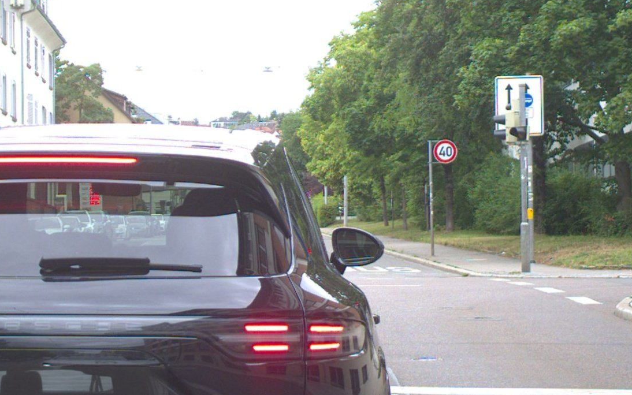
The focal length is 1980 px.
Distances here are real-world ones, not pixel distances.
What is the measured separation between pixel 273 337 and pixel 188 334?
28 cm

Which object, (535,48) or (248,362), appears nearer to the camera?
(248,362)

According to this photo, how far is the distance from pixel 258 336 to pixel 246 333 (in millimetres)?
88

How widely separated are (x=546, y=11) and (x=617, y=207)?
11.7 metres

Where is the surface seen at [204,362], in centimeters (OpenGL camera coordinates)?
(-30, -44, -532)

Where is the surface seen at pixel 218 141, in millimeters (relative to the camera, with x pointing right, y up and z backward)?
(-331, 187, -6705)

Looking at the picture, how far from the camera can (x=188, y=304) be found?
537cm

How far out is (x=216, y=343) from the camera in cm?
533

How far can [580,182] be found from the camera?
62.3m

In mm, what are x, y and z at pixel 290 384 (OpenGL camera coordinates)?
(-69, -507, -5406)

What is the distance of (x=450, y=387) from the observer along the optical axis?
568 inches

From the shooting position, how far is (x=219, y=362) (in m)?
5.33

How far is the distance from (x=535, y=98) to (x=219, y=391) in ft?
120

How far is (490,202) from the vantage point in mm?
72911

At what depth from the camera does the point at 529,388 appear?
570 inches

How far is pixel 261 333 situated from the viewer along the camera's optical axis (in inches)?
212

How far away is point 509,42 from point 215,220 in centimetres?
3877

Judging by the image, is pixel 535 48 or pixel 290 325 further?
pixel 535 48

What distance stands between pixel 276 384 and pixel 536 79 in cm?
3681

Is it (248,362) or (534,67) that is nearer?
(248,362)

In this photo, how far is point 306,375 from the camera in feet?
17.8
